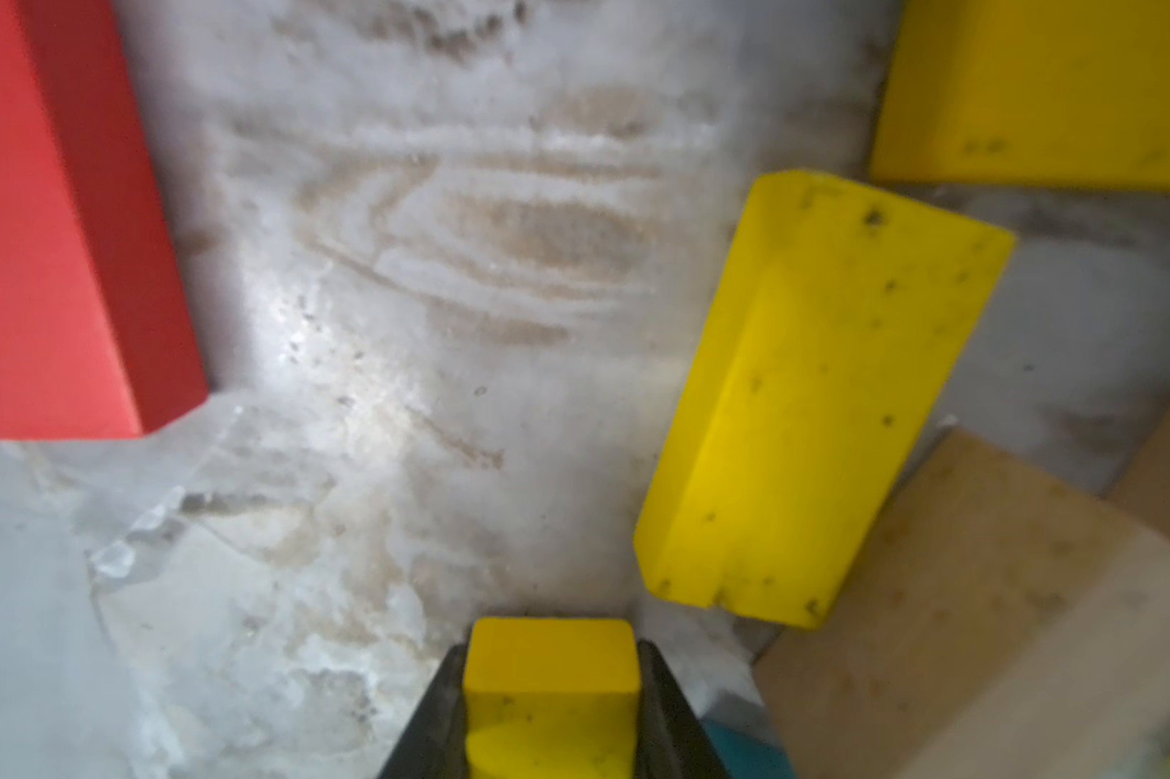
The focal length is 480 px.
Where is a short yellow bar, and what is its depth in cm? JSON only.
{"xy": [857, 281], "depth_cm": 6.1}
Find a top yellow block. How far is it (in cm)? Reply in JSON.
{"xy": [1068, 78], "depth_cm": 5.4}
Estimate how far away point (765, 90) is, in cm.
6.7
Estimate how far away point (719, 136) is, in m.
0.068
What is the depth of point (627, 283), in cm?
7.5
